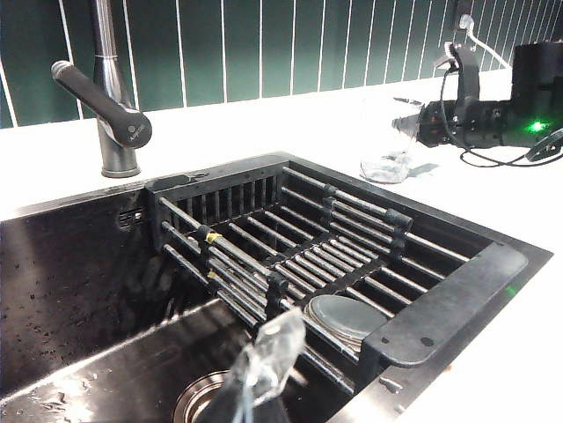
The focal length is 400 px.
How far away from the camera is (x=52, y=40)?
482 mm

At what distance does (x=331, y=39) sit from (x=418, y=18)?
313mm

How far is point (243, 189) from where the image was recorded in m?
0.547

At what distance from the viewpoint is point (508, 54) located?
4.545ft

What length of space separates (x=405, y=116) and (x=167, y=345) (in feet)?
1.382

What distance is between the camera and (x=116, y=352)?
0.511 m

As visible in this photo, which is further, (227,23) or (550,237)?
(227,23)

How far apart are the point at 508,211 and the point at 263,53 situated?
47.0 cm

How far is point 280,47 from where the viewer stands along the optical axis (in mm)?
720

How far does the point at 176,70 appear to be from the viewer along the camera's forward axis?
0.603 metres

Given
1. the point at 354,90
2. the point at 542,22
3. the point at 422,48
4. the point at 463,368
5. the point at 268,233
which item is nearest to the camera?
the point at 463,368

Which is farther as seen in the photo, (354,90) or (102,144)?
(354,90)

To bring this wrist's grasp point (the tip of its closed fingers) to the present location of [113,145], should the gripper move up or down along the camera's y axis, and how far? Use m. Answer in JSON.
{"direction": "up", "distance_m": 0.118}

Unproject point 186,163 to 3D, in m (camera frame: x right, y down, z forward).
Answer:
(-0.147, -0.070, 0.571)

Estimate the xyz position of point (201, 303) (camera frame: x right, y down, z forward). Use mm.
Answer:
(-131, 135, 593)

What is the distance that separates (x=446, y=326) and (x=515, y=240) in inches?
6.84

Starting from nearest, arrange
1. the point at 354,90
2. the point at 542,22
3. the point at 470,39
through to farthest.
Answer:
1. the point at 354,90
2. the point at 470,39
3. the point at 542,22

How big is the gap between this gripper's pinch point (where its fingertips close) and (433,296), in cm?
24.3

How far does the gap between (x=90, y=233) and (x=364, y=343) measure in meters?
0.333

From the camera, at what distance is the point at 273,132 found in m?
0.745

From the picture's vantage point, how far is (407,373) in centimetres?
24.2

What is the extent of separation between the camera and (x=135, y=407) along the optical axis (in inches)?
17.56

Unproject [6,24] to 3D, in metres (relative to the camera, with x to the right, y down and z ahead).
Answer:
(-0.317, -0.211, 0.445)

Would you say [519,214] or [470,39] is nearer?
[519,214]

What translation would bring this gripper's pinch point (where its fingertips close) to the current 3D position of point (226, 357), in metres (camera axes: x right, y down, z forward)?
(-0.071, 0.148, 0.421)

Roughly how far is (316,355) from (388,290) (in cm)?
14.0

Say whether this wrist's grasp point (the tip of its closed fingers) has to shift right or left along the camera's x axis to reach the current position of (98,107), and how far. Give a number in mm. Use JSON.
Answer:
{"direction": "left", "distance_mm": 185}
